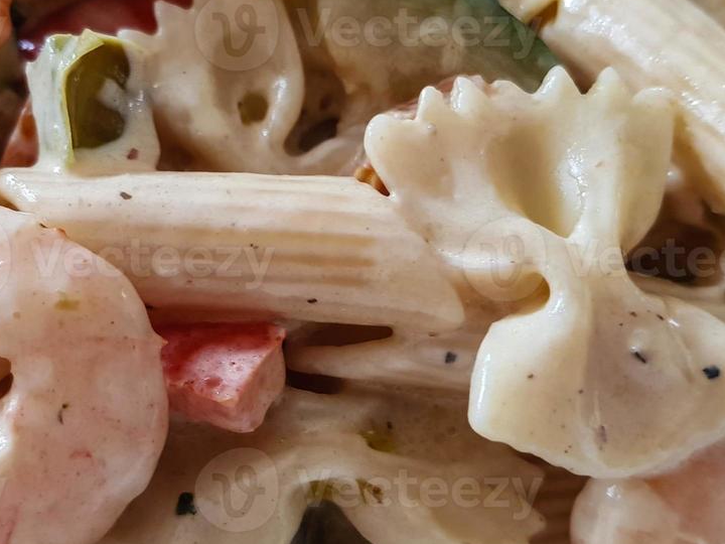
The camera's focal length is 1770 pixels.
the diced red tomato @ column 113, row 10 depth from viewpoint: 7 in
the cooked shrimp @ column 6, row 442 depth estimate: 6 in
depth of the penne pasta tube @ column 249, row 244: 6 in
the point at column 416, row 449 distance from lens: 7 in
